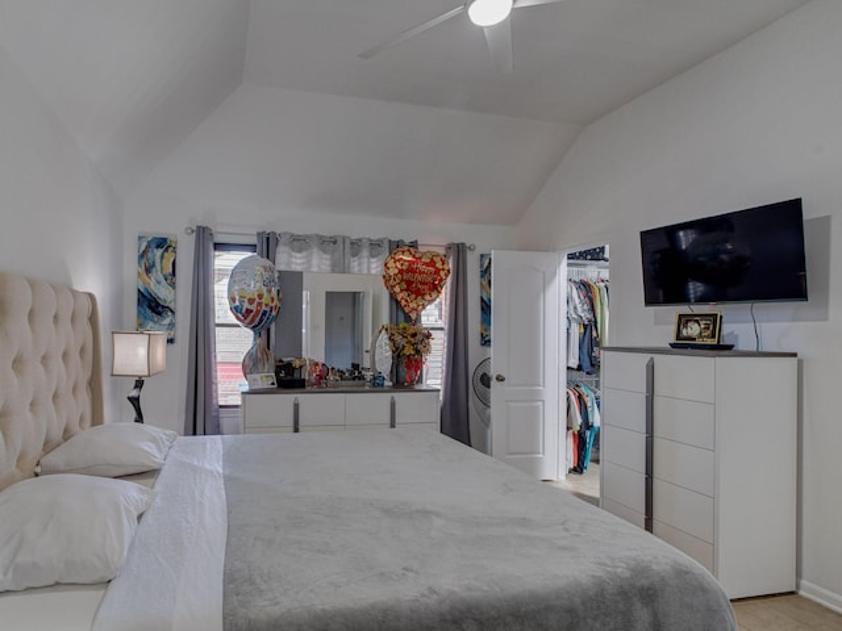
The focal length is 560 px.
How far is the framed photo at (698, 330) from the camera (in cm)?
309.4
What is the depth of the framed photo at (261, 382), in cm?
441.0
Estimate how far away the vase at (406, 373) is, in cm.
484.2
